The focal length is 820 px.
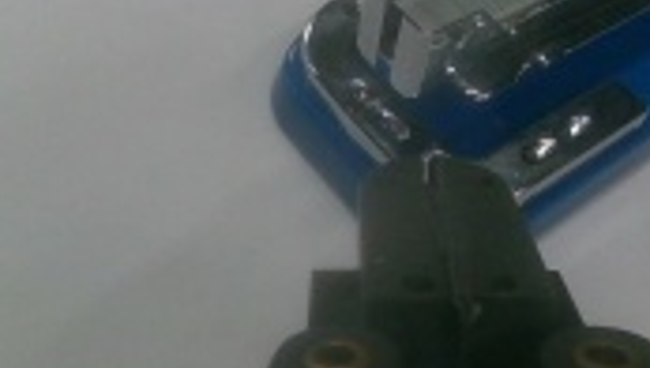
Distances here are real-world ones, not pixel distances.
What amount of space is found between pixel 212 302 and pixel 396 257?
0.063 m

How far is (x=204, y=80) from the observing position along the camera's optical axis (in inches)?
6.49

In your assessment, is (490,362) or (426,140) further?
(426,140)

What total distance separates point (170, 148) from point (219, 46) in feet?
0.089

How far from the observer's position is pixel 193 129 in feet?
0.519

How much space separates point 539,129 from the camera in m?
0.141

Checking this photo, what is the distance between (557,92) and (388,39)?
0.036m

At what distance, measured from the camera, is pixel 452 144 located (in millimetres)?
138

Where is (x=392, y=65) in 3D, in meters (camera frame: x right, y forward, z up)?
(0.011, 0.129, 0.019)

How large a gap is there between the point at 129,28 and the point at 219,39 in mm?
19

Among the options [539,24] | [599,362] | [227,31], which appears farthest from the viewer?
[227,31]

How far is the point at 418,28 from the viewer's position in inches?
4.81

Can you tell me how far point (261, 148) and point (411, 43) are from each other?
0.044 metres

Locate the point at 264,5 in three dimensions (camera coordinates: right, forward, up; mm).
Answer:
(-13, 178, 39)

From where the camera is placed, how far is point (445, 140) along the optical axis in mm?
138

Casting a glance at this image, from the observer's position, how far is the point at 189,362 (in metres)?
0.133

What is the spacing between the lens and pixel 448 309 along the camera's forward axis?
0.077 meters

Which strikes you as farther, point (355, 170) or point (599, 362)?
point (355, 170)

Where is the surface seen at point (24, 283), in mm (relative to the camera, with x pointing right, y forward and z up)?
(-51, 139, -17)

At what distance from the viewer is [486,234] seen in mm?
86

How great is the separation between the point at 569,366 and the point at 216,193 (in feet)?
0.303

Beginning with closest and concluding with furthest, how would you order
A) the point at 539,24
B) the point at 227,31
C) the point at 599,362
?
the point at 599,362
the point at 539,24
the point at 227,31
